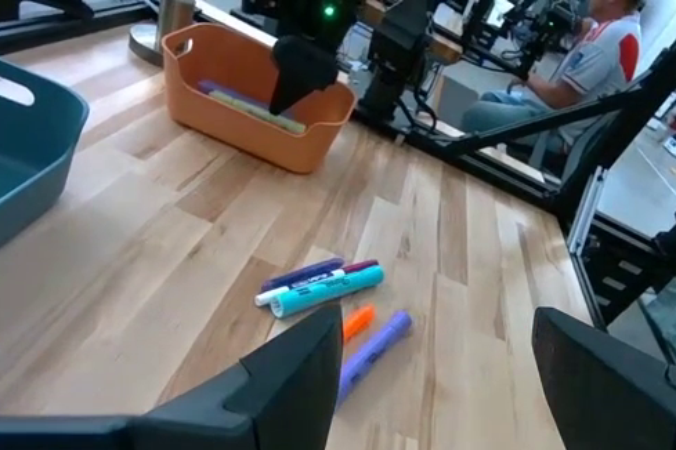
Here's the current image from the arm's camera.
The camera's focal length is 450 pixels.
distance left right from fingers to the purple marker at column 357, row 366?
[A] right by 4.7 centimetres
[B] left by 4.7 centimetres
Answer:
[B]
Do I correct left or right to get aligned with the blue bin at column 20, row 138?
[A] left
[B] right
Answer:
[A]
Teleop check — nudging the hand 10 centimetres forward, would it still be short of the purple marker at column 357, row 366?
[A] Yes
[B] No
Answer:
[A]
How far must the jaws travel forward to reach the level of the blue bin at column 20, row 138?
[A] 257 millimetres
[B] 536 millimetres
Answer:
[A]
